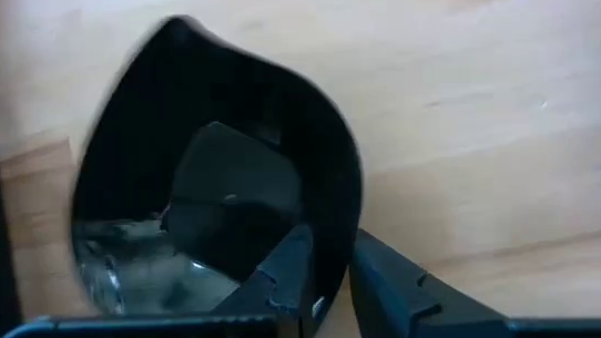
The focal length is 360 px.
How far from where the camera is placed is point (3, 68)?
14.7cm

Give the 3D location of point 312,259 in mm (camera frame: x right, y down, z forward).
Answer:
(3, 22, 85)

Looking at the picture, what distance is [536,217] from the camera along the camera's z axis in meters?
0.106

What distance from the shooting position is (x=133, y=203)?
4.33 inches

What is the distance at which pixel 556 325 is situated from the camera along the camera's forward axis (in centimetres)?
3.6

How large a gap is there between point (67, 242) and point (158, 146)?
64 millimetres

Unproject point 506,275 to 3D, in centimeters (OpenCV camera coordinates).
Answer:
(6.2, 3.2, 10.7)

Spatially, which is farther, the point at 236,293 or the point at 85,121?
the point at 85,121

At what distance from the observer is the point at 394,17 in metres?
0.117

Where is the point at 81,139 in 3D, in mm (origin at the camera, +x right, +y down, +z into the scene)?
(-85, -12, 138)

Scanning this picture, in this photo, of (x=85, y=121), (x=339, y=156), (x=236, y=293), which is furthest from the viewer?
(x=85, y=121)

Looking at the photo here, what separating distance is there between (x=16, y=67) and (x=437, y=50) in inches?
6.40

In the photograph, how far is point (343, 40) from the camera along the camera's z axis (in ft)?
0.395

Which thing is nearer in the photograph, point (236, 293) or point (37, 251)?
point (236, 293)

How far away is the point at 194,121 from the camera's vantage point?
0.366 feet

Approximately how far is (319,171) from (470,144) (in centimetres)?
4.8

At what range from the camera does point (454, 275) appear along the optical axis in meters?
0.110

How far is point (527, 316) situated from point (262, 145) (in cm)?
9.5

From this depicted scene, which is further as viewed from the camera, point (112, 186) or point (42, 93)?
point (42, 93)

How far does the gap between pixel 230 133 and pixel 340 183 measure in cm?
3.8

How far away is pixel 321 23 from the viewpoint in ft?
0.401

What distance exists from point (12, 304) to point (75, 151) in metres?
0.065

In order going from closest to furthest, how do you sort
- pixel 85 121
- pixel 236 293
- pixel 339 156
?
pixel 236 293, pixel 339 156, pixel 85 121
